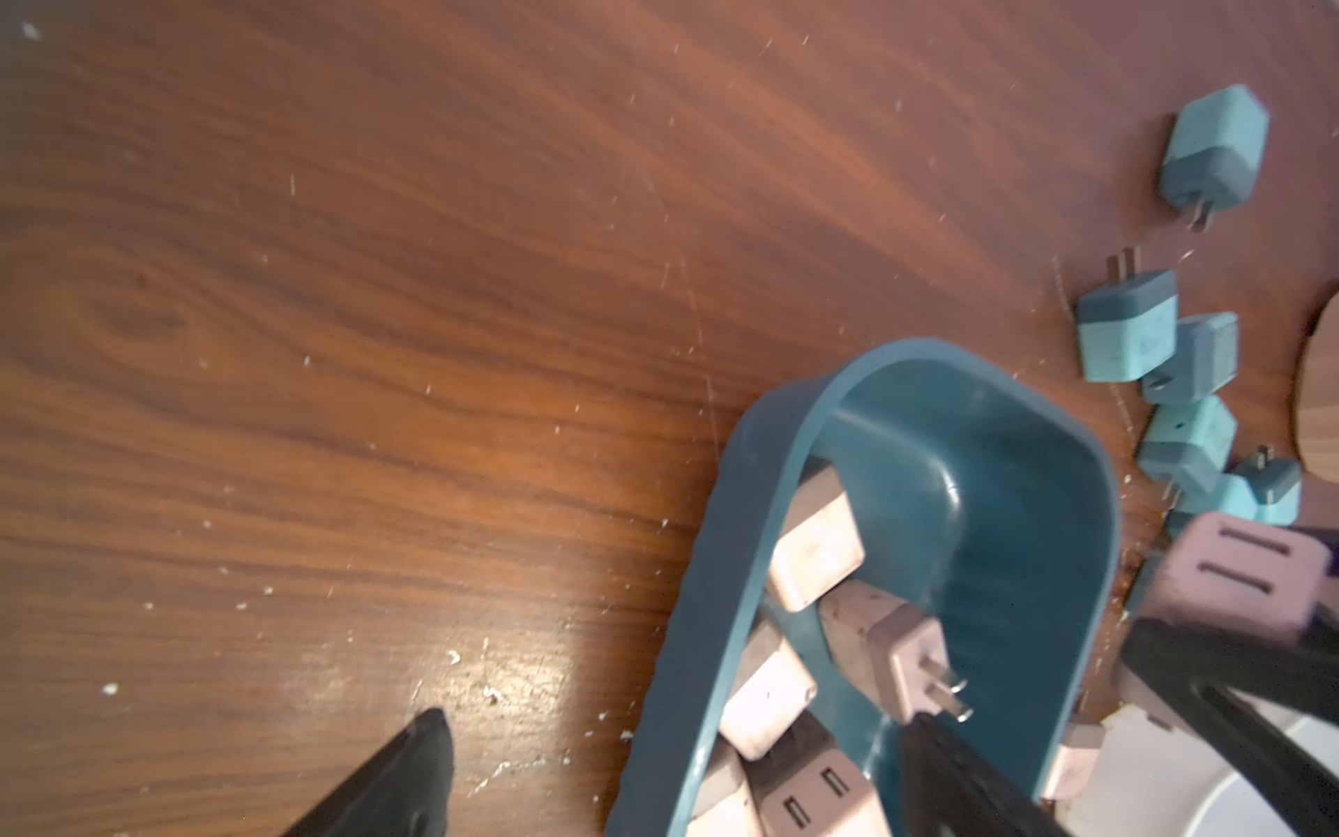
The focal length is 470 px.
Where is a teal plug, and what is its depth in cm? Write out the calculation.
Pixel: (1127, 312)
Endpoints: (1126, 249), (1126, 381)
Size in pixels = 381 − 249 = 132 px
Physical size ≈ 6.5 cm
Distance from the camera = focal length × physical size ÷ size in pixels = 470 × 6.5 ÷ 132 = 23.1 cm
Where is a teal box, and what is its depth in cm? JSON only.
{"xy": [1192, 431], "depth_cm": 27.5}
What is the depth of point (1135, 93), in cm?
27.0
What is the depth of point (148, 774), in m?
0.136
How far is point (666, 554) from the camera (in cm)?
18.9
